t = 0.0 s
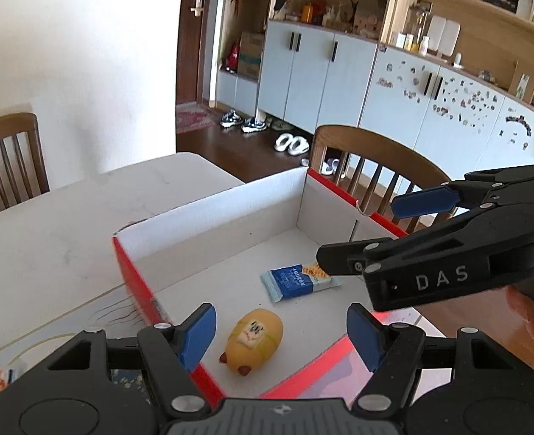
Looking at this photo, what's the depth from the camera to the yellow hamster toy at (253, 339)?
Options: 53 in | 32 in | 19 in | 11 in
11 in
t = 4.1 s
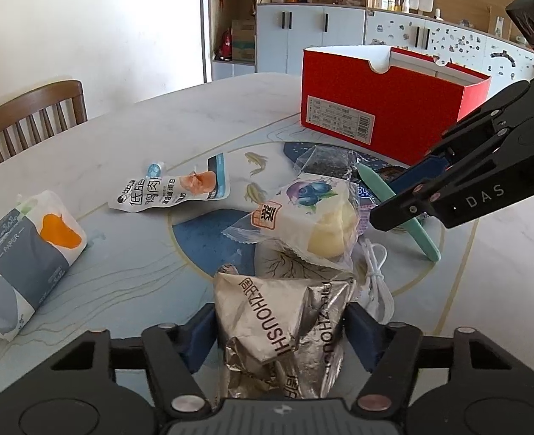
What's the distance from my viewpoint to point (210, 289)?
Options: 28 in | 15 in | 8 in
8 in
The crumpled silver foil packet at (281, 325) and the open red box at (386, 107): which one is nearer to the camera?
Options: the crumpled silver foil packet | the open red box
the crumpled silver foil packet
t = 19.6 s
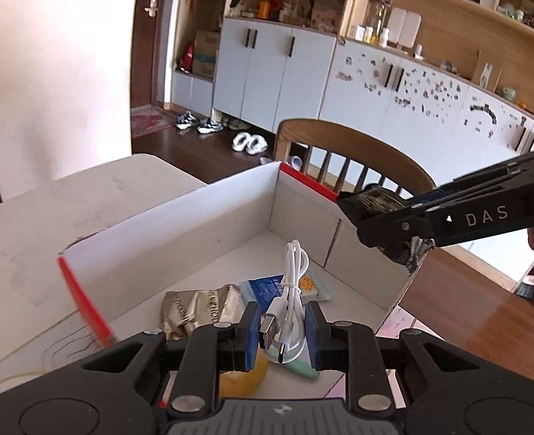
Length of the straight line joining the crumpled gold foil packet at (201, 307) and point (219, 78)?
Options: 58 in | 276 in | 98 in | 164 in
98 in
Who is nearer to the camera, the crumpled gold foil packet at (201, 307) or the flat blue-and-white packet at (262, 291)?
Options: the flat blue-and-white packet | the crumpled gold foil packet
the crumpled gold foil packet
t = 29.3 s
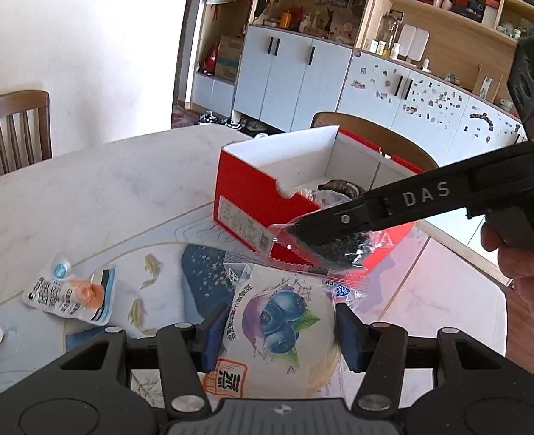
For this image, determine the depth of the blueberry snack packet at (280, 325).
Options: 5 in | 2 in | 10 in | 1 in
5 in
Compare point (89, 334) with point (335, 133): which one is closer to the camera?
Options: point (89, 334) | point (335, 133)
point (89, 334)
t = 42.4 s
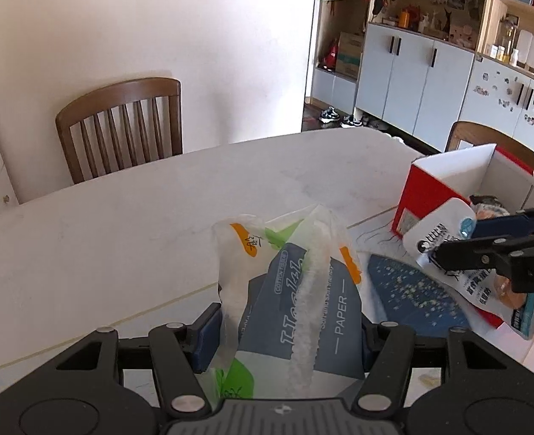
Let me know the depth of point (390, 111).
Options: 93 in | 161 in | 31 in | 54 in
93 in
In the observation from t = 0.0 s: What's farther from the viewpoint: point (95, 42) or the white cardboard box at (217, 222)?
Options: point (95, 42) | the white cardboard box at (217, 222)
point (95, 42)
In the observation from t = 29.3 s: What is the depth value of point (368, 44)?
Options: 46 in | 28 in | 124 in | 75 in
75 in
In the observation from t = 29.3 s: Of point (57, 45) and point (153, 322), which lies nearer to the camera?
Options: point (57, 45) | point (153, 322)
point (153, 322)
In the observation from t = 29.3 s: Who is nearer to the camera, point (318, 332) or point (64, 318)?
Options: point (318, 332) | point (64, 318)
point (318, 332)
